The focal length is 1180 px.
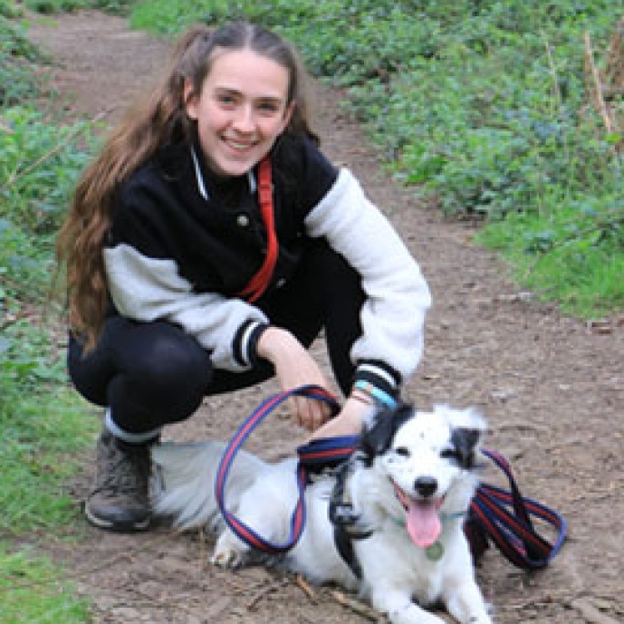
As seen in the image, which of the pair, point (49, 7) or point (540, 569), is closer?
point (540, 569)

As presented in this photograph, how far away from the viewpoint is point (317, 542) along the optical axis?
2717 millimetres

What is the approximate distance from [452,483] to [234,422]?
155 cm

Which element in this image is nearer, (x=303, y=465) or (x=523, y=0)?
(x=303, y=465)

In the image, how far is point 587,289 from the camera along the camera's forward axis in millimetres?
5124

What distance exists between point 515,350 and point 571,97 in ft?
8.79

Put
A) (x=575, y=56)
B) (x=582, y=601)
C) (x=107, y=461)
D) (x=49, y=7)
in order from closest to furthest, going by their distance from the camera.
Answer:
(x=582, y=601), (x=107, y=461), (x=575, y=56), (x=49, y=7)

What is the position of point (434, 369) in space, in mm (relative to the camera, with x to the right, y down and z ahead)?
(468, 219, 4511)

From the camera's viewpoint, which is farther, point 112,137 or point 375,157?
point 375,157

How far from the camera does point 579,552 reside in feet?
9.40

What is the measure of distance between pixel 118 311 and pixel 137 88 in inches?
303

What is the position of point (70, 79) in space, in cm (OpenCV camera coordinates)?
(-212, -204, 1030)

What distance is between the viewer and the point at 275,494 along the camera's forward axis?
2.84 meters

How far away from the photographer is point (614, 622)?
8.20 ft

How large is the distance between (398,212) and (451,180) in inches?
13.8

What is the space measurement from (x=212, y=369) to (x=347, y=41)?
8.17 metres

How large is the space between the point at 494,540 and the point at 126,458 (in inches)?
37.7

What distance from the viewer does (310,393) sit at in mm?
2766

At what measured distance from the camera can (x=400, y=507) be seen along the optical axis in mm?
2503

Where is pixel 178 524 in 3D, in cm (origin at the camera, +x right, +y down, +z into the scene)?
(-34, 55, 301)

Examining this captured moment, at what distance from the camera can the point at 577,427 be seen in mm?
3817

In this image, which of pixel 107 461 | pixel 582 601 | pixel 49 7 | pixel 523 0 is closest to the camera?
pixel 582 601

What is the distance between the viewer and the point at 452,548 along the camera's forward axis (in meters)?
2.54
